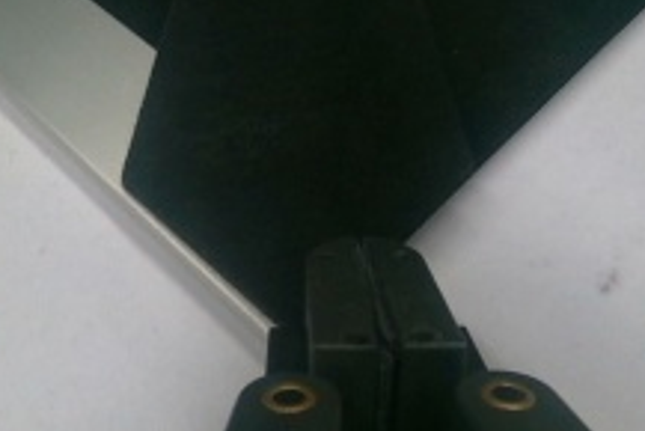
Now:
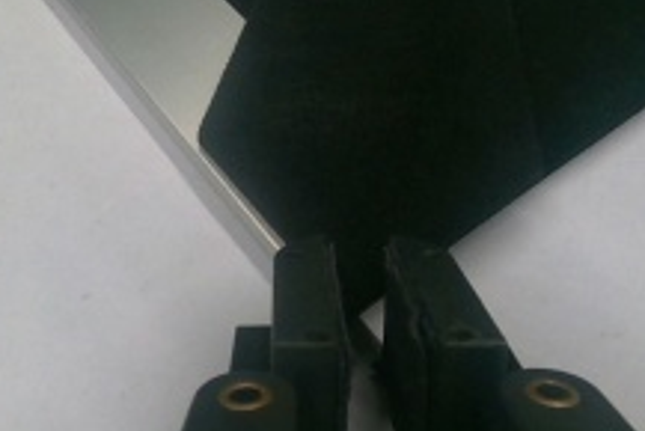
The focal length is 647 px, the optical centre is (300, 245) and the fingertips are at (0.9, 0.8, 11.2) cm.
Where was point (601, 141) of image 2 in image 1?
[530, 120]
